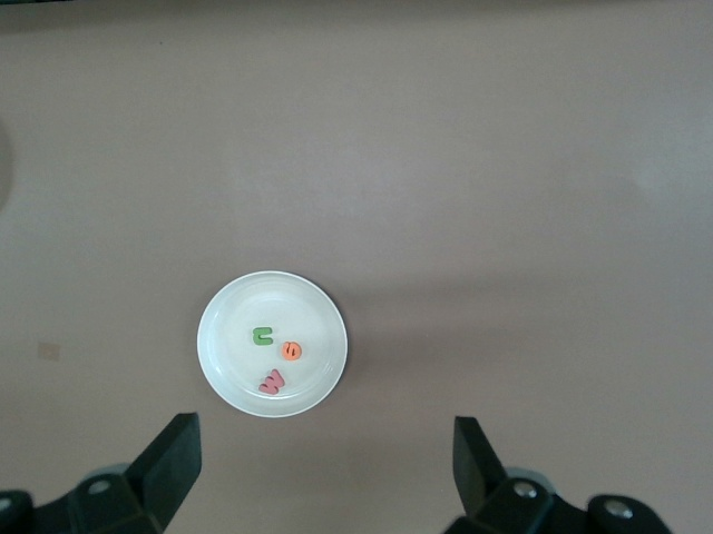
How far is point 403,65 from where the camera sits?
1.834 ft

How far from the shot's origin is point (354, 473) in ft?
1.993

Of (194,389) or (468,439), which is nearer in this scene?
(468,439)

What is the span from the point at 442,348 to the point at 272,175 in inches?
12.94

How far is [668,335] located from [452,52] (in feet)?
1.583

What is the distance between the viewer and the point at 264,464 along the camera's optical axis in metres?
0.607

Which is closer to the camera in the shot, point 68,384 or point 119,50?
point 119,50

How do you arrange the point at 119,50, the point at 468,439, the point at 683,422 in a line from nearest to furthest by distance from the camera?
the point at 468,439
the point at 119,50
the point at 683,422

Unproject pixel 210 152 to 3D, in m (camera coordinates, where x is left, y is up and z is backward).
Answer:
(0.198, 0.154, -0.571)

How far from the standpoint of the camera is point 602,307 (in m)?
0.585

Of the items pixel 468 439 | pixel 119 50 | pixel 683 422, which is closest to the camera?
pixel 468 439

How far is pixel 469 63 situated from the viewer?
558mm

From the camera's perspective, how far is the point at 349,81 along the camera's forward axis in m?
0.561

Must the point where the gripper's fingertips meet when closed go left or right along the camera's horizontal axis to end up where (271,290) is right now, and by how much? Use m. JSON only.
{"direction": "left", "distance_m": 0.107}

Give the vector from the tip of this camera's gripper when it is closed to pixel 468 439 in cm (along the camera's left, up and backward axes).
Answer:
(-4.4, 0.8, 3.5)

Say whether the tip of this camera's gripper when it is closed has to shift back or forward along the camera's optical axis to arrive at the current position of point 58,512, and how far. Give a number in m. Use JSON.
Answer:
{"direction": "back", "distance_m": 0.061}

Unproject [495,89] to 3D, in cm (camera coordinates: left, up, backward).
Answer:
(-17.8, 23.5, -56.1)

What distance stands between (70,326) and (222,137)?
0.337 m

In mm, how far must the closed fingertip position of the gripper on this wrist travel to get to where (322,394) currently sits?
425

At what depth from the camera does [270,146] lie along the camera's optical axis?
1.868 ft

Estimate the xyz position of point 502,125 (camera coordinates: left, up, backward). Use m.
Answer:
(-0.189, 0.189, -0.565)

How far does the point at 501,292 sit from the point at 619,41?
1.178 feet

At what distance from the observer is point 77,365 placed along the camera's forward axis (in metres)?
0.597

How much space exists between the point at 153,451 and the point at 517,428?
1.900ft

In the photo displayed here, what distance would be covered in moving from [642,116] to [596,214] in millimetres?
140

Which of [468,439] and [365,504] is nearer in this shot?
[468,439]

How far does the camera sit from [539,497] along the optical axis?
3.95 inches
